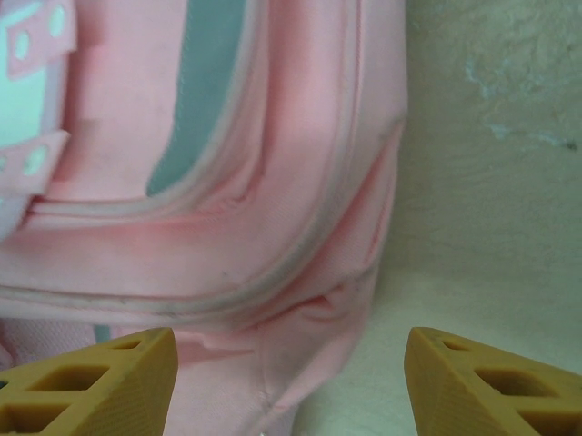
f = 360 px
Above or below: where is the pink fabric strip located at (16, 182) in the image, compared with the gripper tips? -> The pink fabric strip located at (16, 182) appears above the gripper tips in the image.
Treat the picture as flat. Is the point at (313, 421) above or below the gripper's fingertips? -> The point at (313, 421) appears below the gripper's fingertips in the picture.
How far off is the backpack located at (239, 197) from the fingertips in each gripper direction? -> Measured from the fingertips in the gripper frame, the backpack lies 1.9 centimeters to the left, 2.7 centimeters up and 4.1 centimeters forward.
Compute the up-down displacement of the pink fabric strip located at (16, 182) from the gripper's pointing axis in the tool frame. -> In the wrist camera image, the vertical offset of the pink fabric strip located at (16, 182) from the gripper's pointing line is 2.6 centimeters up.
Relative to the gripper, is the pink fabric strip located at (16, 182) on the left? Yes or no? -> yes
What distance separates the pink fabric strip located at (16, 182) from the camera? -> The camera is separated from the pink fabric strip located at (16, 182) by 13.6 centimeters.
